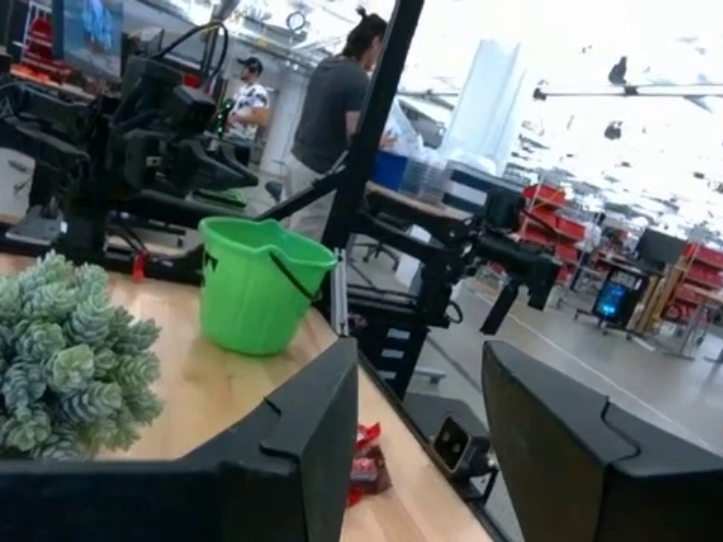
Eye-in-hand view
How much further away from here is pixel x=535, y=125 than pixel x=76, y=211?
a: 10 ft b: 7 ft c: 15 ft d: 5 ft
c
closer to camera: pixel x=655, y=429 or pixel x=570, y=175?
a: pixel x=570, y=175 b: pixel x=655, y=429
b
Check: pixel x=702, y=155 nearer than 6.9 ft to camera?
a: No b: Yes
a
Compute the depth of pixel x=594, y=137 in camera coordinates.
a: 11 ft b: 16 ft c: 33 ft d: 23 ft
b
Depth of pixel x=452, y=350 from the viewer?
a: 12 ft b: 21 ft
a
